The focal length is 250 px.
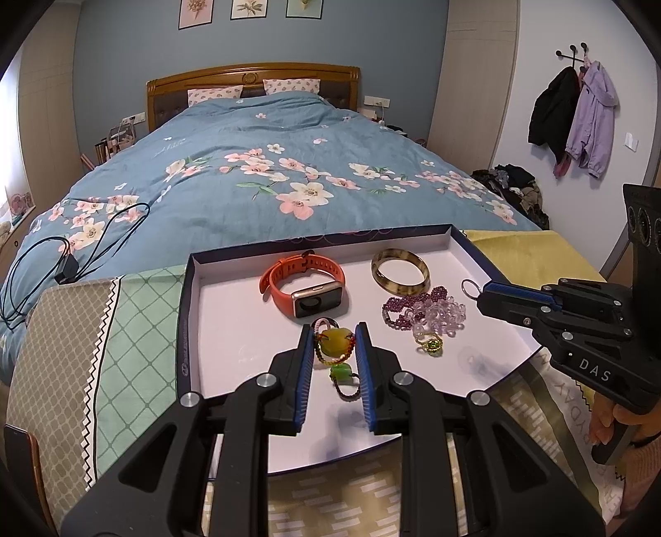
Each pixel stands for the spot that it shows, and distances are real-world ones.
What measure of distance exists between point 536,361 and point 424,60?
2665 mm

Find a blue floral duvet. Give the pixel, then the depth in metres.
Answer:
[256, 174], 0.526 metres

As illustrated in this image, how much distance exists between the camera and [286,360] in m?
0.094

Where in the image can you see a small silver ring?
(470, 288)

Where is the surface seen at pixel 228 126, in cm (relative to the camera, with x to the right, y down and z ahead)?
(-47.6, -63.8, 96.3)

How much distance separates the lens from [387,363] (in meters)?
0.091

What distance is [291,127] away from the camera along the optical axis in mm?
1244

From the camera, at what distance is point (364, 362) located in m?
0.092

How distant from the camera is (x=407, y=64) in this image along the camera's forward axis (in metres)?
1.740

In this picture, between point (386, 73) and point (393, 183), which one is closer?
point (393, 183)

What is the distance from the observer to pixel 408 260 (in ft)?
0.895

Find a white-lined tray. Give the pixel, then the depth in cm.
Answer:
(231, 330), 18.6 cm

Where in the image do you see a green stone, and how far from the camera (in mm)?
(431, 345), 191 mm

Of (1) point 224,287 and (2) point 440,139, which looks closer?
(1) point 224,287

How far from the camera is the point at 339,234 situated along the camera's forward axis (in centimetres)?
25.0

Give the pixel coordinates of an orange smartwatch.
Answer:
(303, 286)

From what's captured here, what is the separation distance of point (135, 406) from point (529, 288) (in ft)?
0.954

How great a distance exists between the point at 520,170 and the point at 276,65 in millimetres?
1963

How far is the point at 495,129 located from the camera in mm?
1477

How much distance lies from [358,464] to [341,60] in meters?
2.410

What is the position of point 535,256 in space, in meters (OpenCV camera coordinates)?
(0.332, -0.016, 0.320)

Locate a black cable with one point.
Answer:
[67,269]

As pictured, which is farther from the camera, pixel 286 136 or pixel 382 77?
pixel 382 77
